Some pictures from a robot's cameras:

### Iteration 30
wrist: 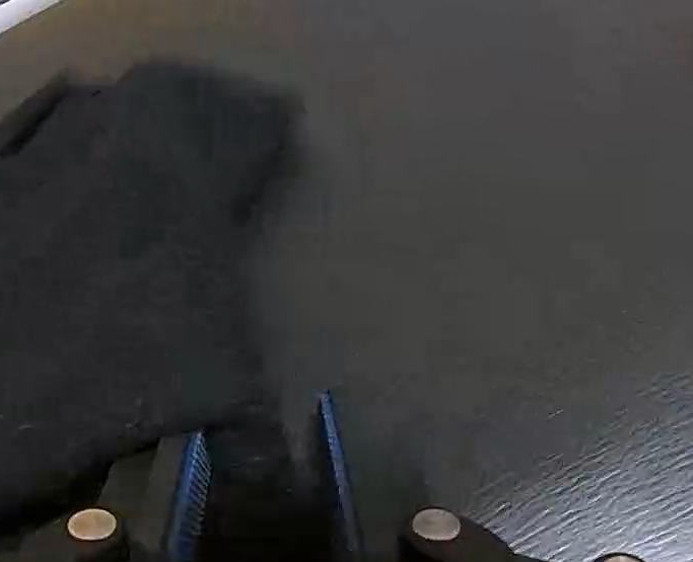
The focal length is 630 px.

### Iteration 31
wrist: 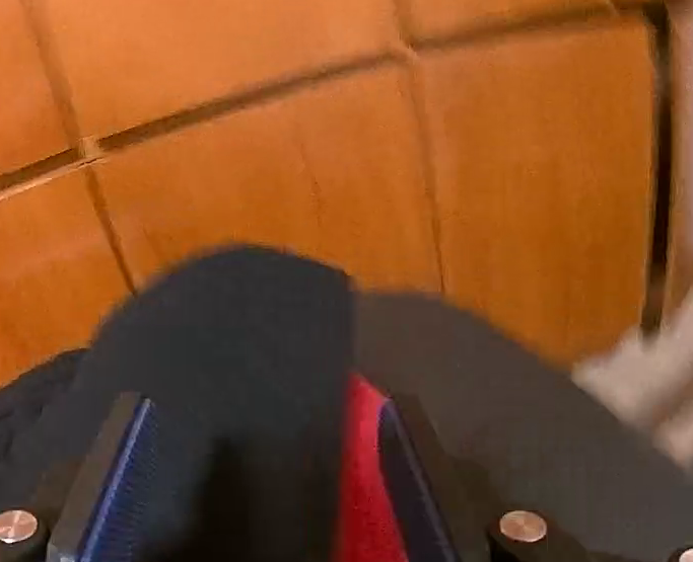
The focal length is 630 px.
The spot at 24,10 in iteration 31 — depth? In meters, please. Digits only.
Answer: 0.513
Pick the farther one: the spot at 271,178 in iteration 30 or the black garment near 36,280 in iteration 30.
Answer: spot at 271,178 in iteration 30
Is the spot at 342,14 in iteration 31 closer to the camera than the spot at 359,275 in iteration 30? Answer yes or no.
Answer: No
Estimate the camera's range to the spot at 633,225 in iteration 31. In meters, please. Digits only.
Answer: 1.014
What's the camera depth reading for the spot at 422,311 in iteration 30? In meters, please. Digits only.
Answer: 0.155
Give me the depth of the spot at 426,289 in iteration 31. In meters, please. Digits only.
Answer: 0.865
